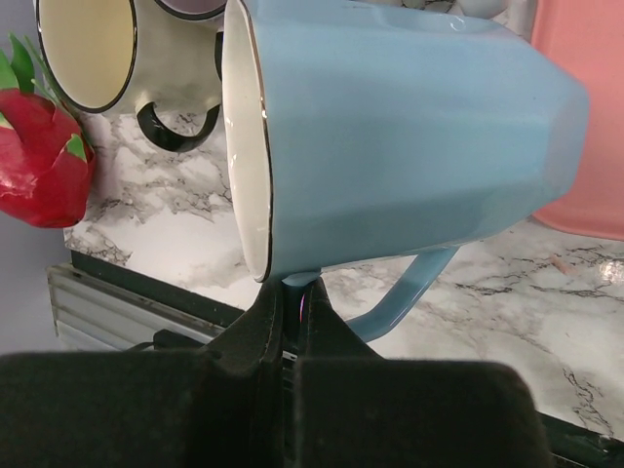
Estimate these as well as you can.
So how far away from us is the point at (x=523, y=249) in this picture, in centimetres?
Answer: Close to 20.8 centimetres.
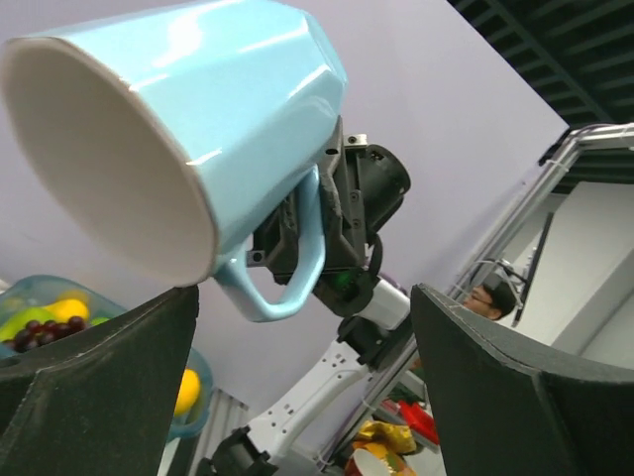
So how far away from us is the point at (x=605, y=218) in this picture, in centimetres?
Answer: Close to 282.3 centimetres.
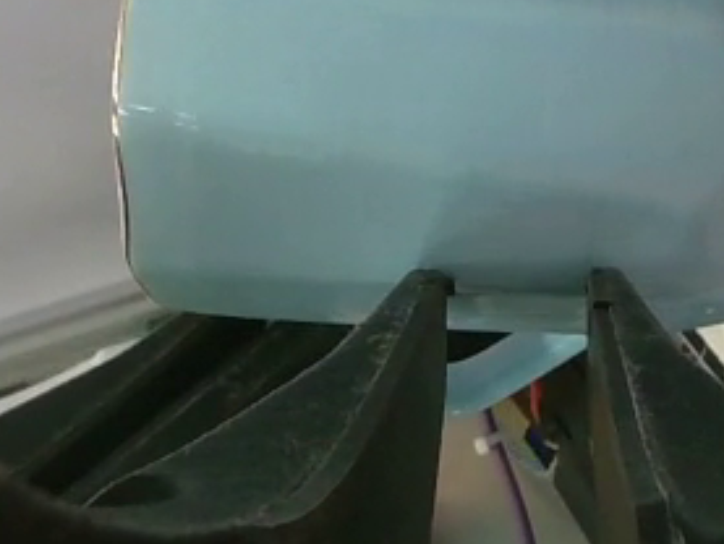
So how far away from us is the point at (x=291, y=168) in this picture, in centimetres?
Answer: Close to 14.0 centimetres.
